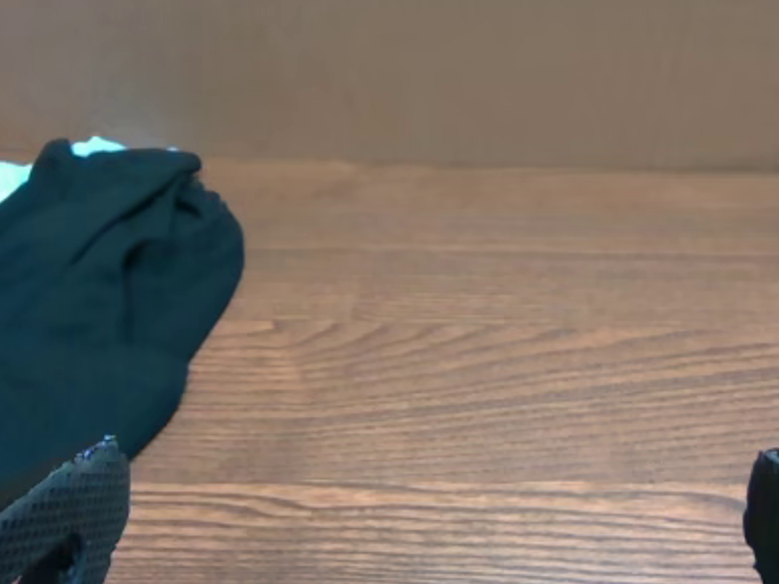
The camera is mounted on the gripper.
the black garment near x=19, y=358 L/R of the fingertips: left
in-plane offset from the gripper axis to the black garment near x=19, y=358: left by 8.4 inches and down by 4.8 inches
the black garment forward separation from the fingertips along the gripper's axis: 7.7 inches
